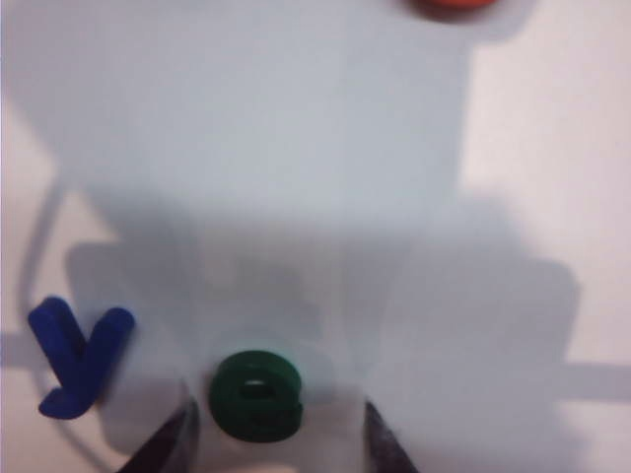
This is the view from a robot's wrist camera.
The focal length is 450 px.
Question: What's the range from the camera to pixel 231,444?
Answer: ~12.0 centimetres

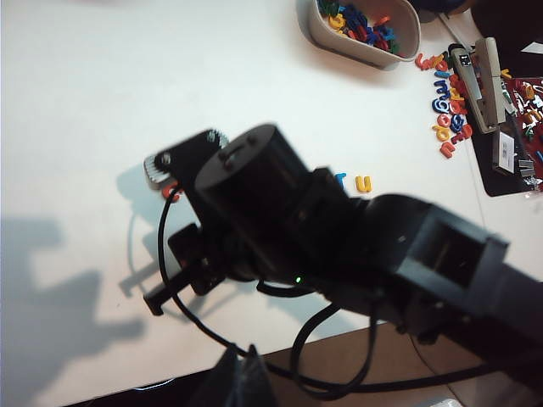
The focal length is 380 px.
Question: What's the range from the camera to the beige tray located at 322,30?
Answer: ~53.7 centimetres

